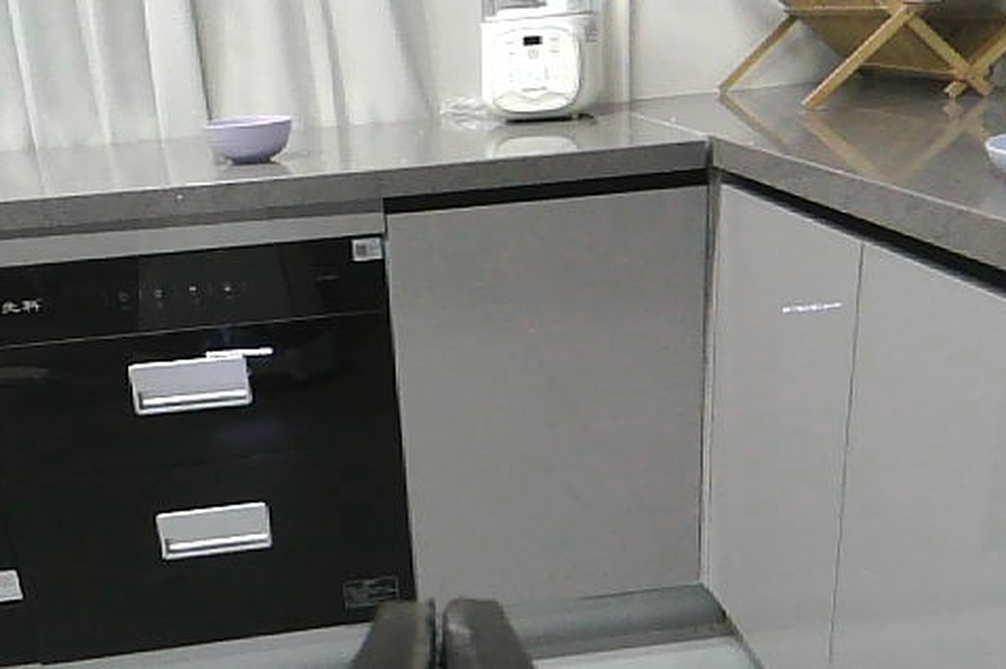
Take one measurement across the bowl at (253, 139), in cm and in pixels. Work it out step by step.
Real span: about 11.3 cm
Opposite edges: (207, 139), (287, 139)
Apparent span = 287 - 207 = 80 px
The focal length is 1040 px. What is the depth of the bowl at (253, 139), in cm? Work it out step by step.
Depth = focal length * real span / apparent span = 1040 * 11.3 / 80 = 146.9 cm
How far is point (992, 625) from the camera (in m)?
0.91
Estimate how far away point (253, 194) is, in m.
1.38
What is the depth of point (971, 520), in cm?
91.0
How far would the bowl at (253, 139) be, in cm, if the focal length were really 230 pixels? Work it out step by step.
Depth = focal length * real span / apparent span = 230 * 11.3 / 80 = 32.5 cm
